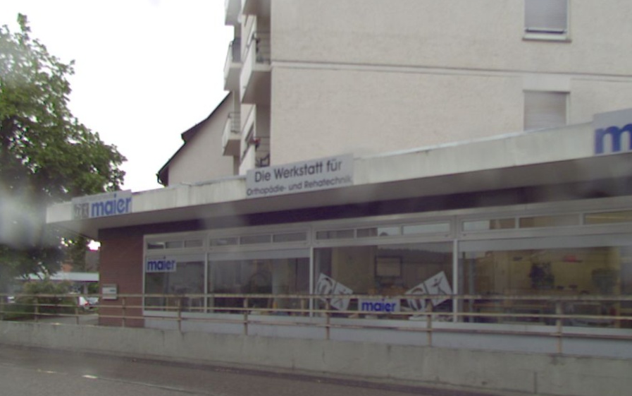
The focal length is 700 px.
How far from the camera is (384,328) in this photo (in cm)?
1283

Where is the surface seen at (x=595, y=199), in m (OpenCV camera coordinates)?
(4.82, 0.04, 12.32)

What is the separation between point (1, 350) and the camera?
2151cm

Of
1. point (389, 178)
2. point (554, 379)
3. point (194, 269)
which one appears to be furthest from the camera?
point (194, 269)

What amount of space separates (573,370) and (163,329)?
12540mm

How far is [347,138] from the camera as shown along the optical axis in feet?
61.6

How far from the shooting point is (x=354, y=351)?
43.4 feet

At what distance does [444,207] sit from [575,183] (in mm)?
2634

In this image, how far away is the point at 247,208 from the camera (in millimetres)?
17083

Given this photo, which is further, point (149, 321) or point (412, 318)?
point (149, 321)

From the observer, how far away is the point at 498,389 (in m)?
11.3

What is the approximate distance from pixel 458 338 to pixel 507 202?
276 centimetres

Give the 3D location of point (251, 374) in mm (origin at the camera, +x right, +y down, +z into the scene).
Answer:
(-1356, 3585, 14412)

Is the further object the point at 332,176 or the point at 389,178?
the point at 332,176

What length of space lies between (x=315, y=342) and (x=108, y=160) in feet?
67.3

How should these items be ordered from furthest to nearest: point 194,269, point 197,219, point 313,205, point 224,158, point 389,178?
point 224,158, point 194,269, point 197,219, point 313,205, point 389,178

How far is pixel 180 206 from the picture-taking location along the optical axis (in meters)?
17.5

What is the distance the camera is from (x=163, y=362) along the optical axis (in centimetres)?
1692

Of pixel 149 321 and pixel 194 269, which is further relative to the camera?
pixel 194 269

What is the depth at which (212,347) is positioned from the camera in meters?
15.8

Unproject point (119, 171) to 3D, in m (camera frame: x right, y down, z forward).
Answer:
(-9.81, -1.23, 35.13)

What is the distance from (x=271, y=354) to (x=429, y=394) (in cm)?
411

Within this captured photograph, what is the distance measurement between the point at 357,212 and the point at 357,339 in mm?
2738
